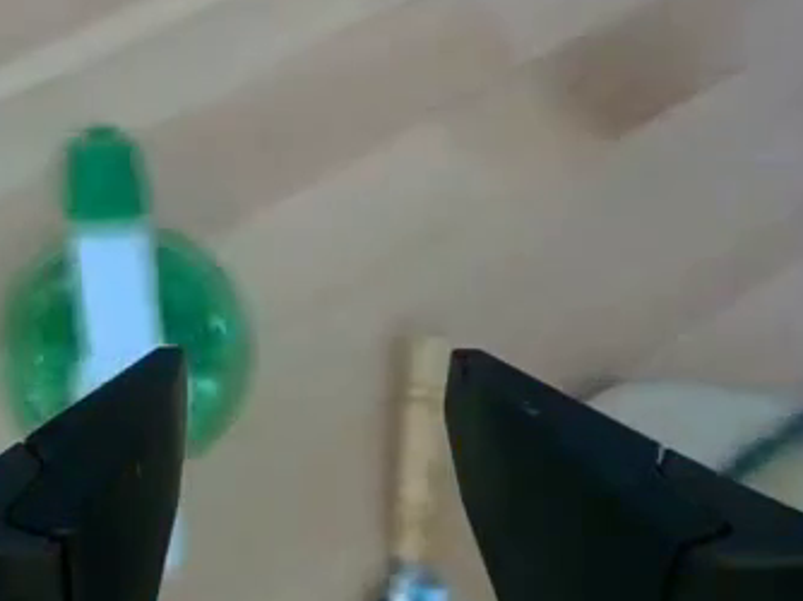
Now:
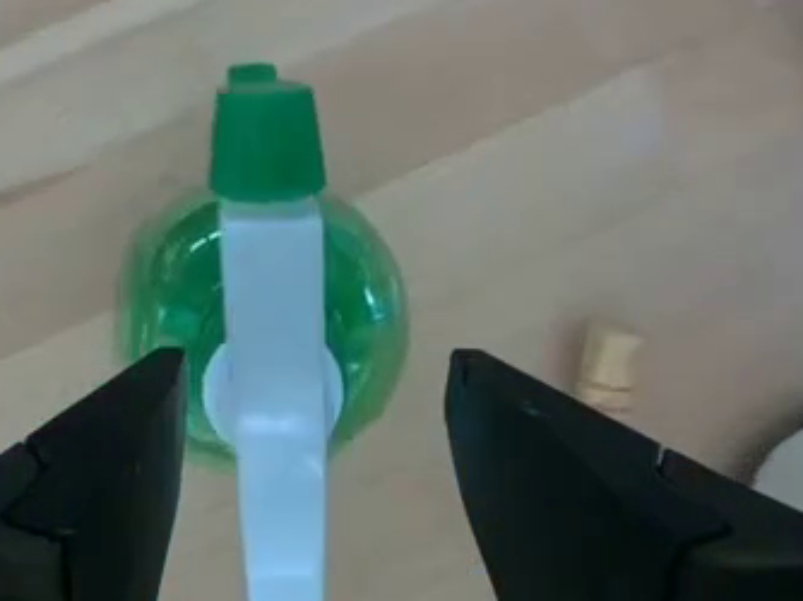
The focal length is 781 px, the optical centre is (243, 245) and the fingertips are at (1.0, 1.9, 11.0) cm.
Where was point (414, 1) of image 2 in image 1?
[239, 74]
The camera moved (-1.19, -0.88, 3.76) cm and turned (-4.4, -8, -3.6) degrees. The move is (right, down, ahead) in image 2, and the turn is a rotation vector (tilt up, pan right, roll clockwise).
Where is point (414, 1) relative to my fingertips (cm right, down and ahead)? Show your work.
In image 1: (239, 74)
Lens distortion: small
Without the rotation = (239, 74) rotated by (4.4, 8, 3.6) degrees = (363, 11)
Disparity in x = 363 − 414 = -51 px
Pixels from centre = 363 − 243 = 120 px
Depth = (focal length × move right − pixels from centre × move ahead) ÷ disparity = (781 × (-1.19) − 120 × 3.76) ÷ (-51) = (-929.39 − 451.2) ÷ (-51) = -1380.59 ÷ (-51) = 27.1 cm
Right of the camera = (x − centre x) × depth ÷ focal length = (414 − 243) × 27.1 ÷ 781 = 5.9 cm
Down from the camera = (y − centre y) × depth ÷ focal length = (1 − 245) × 27.1 ÷ 781 = -8.5 cm
From the fingertips = (right, down, depth) − fingertips = (5.9, -8.5, 27.1) − (1.0, 1.9, 11.0) = (4.9, -10.4, 16.1) cm
Between the fingers? no
